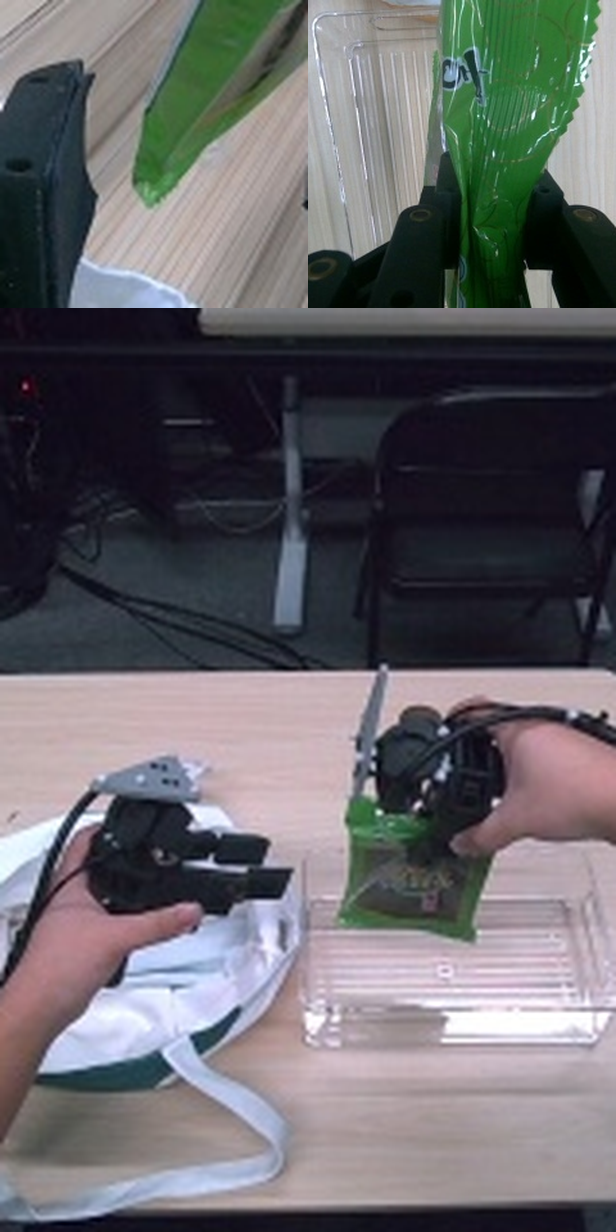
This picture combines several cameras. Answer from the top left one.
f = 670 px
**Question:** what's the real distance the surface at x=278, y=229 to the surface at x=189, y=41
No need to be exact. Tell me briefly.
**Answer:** 18 centimetres

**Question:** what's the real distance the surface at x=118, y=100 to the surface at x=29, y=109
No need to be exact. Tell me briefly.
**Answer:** 24 centimetres

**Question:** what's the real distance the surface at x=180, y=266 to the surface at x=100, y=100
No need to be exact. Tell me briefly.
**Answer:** 9 centimetres

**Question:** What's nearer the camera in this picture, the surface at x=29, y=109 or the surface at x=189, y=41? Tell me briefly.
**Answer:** The nearer one is the surface at x=29, y=109.

